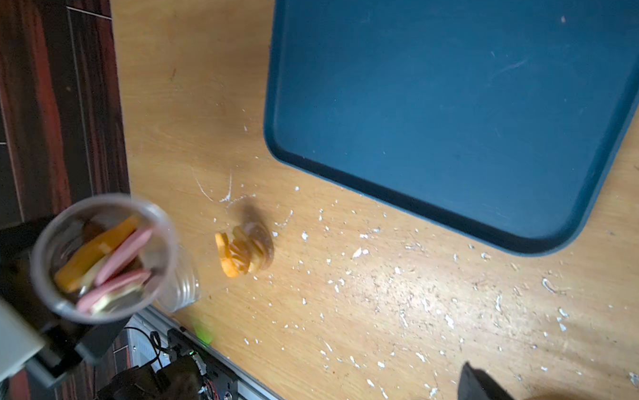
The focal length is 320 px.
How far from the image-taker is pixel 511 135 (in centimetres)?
23.0

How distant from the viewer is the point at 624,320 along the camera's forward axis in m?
0.206

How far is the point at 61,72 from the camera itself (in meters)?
0.608

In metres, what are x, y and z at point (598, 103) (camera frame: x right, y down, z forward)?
(0.176, -0.057, 0.198)

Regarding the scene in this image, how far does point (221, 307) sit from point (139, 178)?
0.958ft

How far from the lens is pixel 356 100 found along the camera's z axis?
30.2cm

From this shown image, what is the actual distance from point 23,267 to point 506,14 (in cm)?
36.5

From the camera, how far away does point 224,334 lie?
0.514 meters

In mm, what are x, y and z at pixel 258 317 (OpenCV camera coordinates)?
(-87, 156, 452)

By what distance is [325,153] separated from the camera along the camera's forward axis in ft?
1.090

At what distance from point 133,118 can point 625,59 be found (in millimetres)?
665

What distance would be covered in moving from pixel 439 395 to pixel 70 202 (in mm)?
726

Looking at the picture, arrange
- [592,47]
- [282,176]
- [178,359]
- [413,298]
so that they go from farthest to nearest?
1. [178,359]
2. [282,176]
3. [413,298]
4. [592,47]

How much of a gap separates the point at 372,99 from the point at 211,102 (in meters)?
0.252

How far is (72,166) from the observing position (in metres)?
0.641

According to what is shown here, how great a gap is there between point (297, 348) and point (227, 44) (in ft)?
1.222

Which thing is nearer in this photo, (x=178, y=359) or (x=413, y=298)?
(x=413, y=298)

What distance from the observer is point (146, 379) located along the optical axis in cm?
49.3

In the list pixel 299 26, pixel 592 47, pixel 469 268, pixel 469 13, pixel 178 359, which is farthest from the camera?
pixel 178 359

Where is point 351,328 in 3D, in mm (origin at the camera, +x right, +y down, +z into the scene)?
(36, 134, 351)

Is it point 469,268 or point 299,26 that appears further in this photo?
point 299,26

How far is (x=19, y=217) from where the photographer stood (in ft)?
1.935

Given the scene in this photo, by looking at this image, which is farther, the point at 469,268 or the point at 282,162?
the point at 282,162
